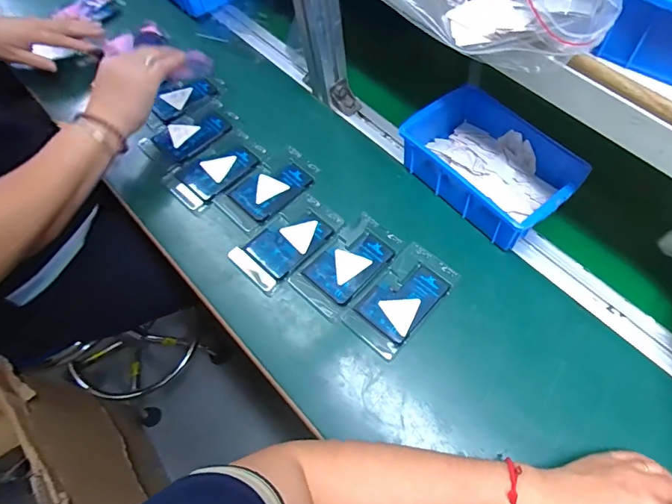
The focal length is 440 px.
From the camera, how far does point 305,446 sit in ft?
1.269

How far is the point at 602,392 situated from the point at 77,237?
0.767 meters

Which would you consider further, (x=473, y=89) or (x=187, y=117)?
(x=187, y=117)

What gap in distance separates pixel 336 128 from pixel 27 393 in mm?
637

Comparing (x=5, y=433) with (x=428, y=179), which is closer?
(x=428, y=179)

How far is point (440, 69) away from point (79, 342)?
783 millimetres

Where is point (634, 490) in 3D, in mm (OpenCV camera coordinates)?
(231, 185, 313)

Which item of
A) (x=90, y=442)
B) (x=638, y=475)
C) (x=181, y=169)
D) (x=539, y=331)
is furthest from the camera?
(x=90, y=442)

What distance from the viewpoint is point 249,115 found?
2.099 ft

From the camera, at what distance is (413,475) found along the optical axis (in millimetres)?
363

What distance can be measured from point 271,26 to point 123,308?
52.6cm

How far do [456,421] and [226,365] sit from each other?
3.144 ft

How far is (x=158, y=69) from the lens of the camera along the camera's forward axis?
1.830 ft

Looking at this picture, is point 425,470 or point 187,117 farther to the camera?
point 187,117

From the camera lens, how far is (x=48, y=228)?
0.528m

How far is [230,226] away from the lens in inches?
22.50

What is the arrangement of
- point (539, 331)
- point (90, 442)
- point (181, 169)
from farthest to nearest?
point (90, 442) > point (181, 169) > point (539, 331)

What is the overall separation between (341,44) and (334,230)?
0.246 metres

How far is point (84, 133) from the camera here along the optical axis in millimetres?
539

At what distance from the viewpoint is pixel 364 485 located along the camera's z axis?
1.181ft

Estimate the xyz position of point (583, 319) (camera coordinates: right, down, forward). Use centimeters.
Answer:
(27.5, 7.6, 45.6)

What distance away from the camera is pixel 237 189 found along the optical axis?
58.5 cm

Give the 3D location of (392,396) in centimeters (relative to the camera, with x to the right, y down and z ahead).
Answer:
(5.9, 14.7, 44.2)
